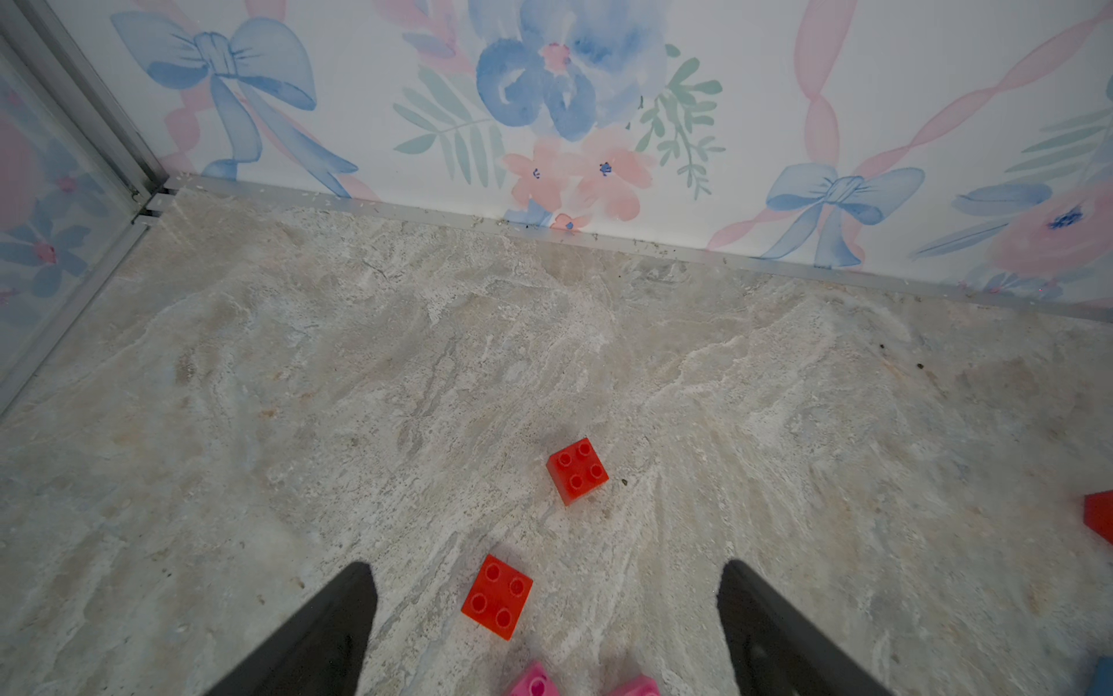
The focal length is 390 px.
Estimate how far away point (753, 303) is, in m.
0.39
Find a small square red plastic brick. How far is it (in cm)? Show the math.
Position in the image: (500, 590)
Edges: (473, 585), (522, 609)
Apparent span = √((522 − 473)² + (609 − 585)²) = 55 px
Actual span ≈ 3.1 cm
Depth = focal length × actual span ÷ apparent span = 390 × 3.1 ÷ 55 = 22.0 cm
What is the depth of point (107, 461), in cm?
24.9
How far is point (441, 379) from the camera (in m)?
0.31
